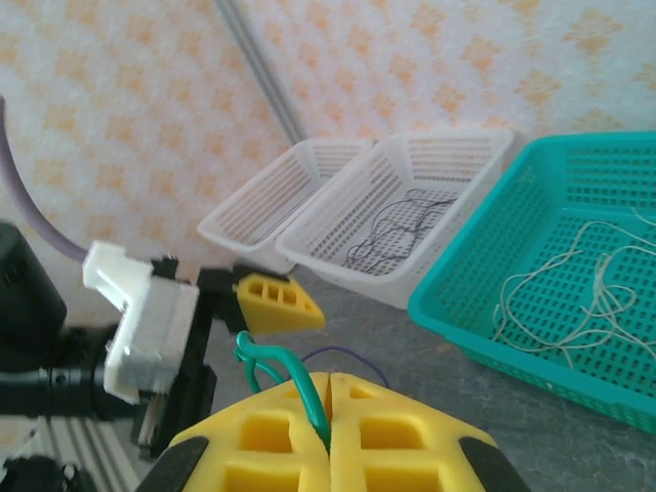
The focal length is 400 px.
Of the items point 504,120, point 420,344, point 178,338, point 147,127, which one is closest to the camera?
point 178,338

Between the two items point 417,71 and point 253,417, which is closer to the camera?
point 253,417

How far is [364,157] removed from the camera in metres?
0.744

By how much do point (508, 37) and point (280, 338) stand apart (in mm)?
541

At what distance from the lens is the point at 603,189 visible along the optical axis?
526 millimetres

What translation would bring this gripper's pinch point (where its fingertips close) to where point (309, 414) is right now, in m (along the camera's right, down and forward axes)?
(-0.005, -0.004, -0.022)

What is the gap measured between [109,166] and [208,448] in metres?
0.805

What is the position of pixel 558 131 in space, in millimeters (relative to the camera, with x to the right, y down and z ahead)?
(327, -161, 575)

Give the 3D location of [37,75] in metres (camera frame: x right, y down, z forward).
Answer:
(-0.482, -0.274, 0.649)

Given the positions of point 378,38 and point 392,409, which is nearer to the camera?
point 392,409

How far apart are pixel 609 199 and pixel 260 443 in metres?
0.600

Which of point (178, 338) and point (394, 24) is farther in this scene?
point (394, 24)

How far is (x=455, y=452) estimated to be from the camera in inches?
2.37

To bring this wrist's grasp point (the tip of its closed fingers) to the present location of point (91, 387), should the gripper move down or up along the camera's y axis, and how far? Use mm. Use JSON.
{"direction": "down", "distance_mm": 48}

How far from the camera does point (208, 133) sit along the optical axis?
0.857m

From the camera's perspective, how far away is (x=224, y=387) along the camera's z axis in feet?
1.970

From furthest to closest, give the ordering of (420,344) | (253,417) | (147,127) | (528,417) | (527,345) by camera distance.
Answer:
(147,127), (420,344), (527,345), (528,417), (253,417)

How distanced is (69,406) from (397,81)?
2.170ft

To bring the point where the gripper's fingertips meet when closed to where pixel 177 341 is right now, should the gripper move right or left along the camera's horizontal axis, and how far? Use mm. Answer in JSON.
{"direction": "left", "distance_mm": 68}

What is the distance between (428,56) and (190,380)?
0.593m

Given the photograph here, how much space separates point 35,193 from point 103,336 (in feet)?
1.899

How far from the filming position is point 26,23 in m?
0.631

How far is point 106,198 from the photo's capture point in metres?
0.745

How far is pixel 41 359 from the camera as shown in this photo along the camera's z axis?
0.743ft

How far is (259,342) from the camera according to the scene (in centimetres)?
64.4

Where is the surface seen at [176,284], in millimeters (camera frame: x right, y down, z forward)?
(-72, 19, 186)

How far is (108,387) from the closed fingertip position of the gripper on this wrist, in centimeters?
14.2
